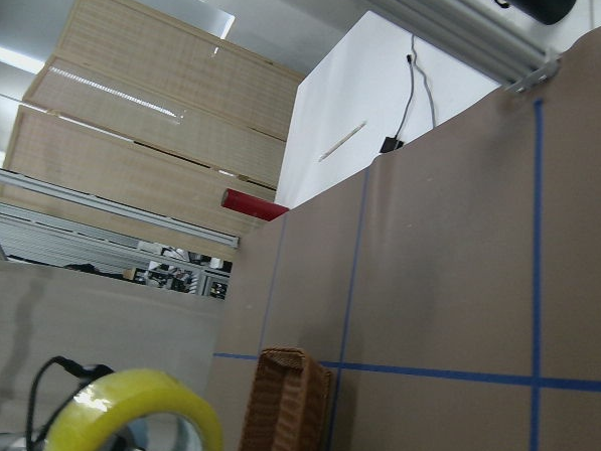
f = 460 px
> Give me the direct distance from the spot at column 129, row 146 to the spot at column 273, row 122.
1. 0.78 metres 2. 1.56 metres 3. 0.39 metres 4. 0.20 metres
1. 0.78 metres
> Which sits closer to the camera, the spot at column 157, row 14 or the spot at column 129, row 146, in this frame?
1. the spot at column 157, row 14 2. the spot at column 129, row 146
2. the spot at column 129, row 146
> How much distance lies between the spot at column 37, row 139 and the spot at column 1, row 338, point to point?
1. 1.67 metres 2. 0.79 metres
2. 0.79 metres
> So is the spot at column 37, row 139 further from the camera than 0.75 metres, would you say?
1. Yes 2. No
1. Yes
